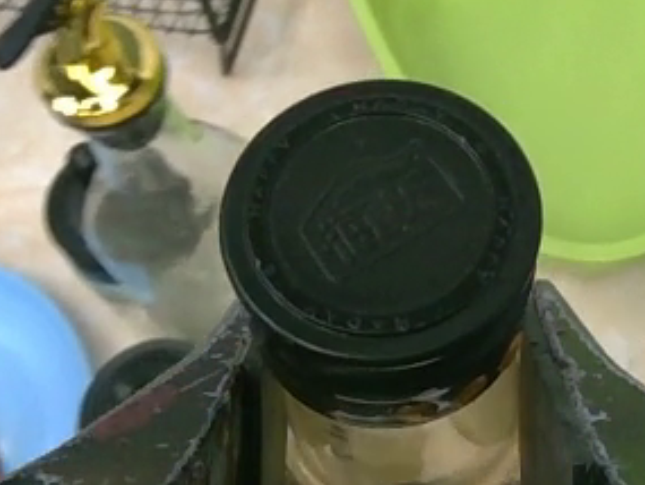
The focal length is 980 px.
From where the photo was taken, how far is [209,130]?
1.097 ft

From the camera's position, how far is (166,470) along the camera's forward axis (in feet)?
0.27

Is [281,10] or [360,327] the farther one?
[281,10]

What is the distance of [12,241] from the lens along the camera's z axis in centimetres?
56.3

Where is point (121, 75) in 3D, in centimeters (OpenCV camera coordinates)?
(-5.4, -4.6, 27.4)

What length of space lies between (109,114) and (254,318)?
19.3cm

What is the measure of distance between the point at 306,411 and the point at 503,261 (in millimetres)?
30

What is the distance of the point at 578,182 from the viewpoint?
0.53m

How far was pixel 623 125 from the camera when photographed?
0.54m

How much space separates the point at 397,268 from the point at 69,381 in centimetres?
43.6

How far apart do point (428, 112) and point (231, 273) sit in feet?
0.08

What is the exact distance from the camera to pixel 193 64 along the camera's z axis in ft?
1.96

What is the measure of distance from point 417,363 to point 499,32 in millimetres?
510

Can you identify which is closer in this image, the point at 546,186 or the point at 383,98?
the point at 383,98

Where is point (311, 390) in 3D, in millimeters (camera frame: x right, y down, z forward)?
(-1, 15, 101)

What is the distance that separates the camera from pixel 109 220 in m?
0.34

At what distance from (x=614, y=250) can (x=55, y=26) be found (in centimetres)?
26.7

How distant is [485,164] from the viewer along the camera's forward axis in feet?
0.32

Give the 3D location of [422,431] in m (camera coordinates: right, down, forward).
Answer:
(0.011, 0.020, 0.108)

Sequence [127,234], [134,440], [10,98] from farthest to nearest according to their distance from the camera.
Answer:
1. [10,98]
2. [127,234]
3. [134,440]

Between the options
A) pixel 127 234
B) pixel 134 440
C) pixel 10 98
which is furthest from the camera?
pixel 10 98

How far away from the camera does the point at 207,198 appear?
1.094 ft

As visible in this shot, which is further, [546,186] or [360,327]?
[546,186]
